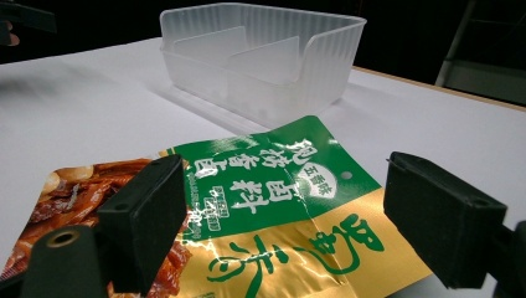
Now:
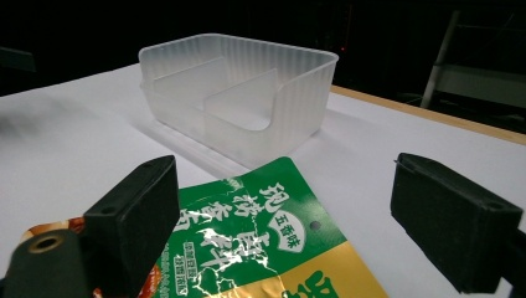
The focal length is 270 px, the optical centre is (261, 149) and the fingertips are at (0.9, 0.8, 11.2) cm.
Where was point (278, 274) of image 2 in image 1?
[311, 217]
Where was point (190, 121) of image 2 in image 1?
[211, 82]
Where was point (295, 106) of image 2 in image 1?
[323, 64]
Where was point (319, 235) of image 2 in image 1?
[352, 183]
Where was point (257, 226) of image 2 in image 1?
[286, 176]
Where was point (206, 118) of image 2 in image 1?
[230, 76]
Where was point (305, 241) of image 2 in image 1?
[338, 188]
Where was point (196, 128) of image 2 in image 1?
[217, 90]
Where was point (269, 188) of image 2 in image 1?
[296, 143]
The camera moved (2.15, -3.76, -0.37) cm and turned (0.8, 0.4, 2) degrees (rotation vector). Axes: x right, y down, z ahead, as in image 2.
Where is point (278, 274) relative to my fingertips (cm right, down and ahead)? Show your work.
Match in image 1: (311, 217)
Lens distortion: small
Without the rotation = (311, 217) rotated by (-0.8, -0.4, -2) degrees = (312, 219)
Shift in y = 219 - 274 = -55 px
Pixels from centre = 219 - 149 = 70 px
Depth = (focal length * move down - pixels from centre * move ahead) / shift = (270 * (-3.76) - 70 * (-0.37)) / (-55) = (-1015.2 - (-25.9)) / (-55) = -989.3 / (-55) = 18.0 cm
Right of the camera = (x - centre x) * depth / focal length = (278 - 261) * 18.0 / 270 = 1.1 cm
Down from the camera = (y - centre y) * depth / focal length = (274 - 149) * 18.0 / 270 = 8.3 cm
Offset = (right, down, depth) - fingertips = (1.1, 8.3, 18.0) - (0.9, 0.8, 11.2) = (0.2, 7.5, 6.8) cm
Between the fingers? no
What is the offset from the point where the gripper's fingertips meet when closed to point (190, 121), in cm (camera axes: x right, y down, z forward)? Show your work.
Match in image 1: (211, 82)
Lens distortion: small
Without the rotation = (211, 82) rotated by (-0.8, -0.4, -2) degrees = (207, 88)
Shift in y = 88 - 121 = -33 px
Pixels from centre = 88 - 149 = -61 px
Depth = (focal length * move down - pixels from centre * move ahead) / shift = (270 * (-3.76) - (-61) * (-0.37)) / (-33) = (-1015.2 - 22.57) / (-33) = -1037.77 / (-33) = 31.4 cm
Right of the camera: about -8.4 cm
Down from the camera: about -3.4 cm
Offset = (right, down, depth) - fingertips = (-8.4, -3.4, 31.4) - (0.9, 0.8, 11.2) = (-9.3, -4.2, 20.2) cm
Between the fingers? no
